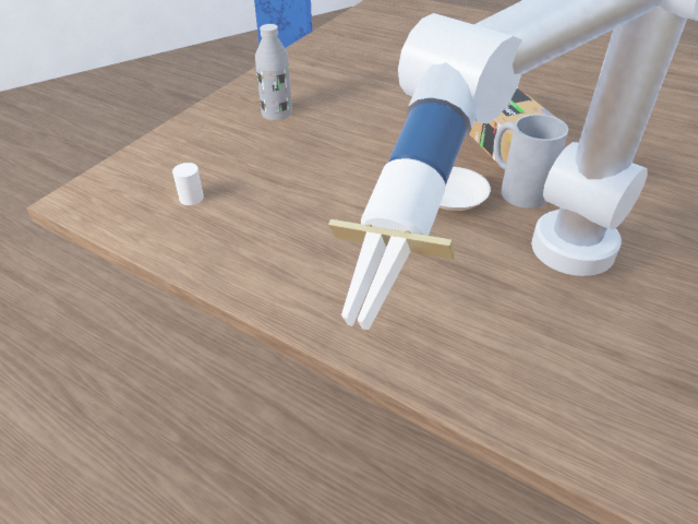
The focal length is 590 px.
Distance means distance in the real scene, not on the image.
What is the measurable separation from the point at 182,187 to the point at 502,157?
0.494 meters

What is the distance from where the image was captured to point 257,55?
1032mm

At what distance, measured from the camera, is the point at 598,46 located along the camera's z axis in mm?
1312

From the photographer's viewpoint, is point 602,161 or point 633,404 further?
point 602,161

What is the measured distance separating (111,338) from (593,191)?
5.431 ft

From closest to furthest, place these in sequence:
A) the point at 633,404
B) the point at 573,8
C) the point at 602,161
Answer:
the point at 573,8 < the point at 633,404 < the point at 602,161

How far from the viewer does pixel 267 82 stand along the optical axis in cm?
105.1

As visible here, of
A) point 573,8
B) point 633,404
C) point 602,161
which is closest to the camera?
point 573,8

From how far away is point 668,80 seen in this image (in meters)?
1.191

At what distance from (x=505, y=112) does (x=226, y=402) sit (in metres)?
1.188

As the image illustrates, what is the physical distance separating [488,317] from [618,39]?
332 millimetres

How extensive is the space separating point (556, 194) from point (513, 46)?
0.850 ft

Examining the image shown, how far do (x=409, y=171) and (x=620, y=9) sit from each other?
0.262 m

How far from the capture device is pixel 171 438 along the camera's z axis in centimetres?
165.5

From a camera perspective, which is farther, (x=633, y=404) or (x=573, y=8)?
(x=633, y=404)

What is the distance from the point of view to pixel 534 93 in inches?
45.71

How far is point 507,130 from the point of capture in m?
0.937

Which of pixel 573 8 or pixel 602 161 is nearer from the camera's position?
pixel 573 8

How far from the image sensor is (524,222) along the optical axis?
2.864 feet

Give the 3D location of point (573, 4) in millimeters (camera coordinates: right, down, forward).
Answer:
(202, -232, 550)

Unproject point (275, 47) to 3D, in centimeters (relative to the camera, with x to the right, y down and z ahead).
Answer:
(-12.9, -37.2, 102.1)

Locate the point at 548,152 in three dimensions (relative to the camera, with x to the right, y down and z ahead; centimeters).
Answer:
(27.2, -15.0, 83.3)

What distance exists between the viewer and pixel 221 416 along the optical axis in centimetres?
171.0
